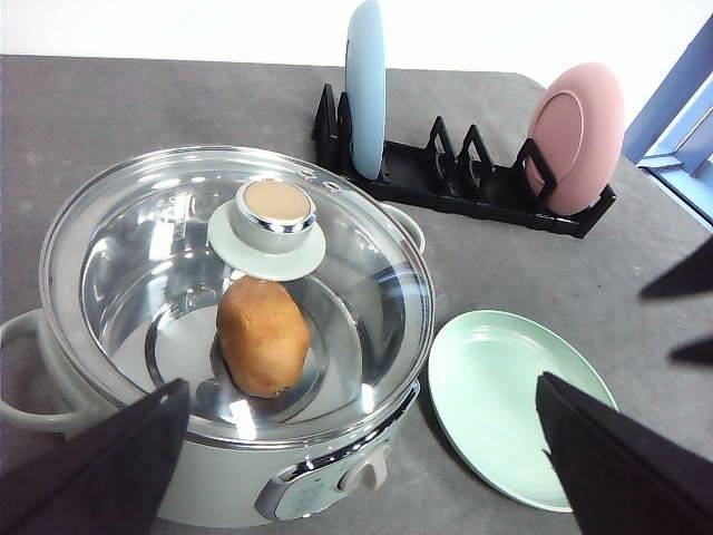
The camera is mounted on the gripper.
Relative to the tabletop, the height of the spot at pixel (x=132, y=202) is 0.130 m.
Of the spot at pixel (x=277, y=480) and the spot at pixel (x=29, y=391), the spot at pixel (x=29, y=391) is lower.
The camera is 0.387 m above the tabletop.
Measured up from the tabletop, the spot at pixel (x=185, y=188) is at 0.127 m.
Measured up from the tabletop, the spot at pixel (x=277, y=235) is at 0.191 m.
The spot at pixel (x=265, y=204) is 0.197 m above the tabletop.
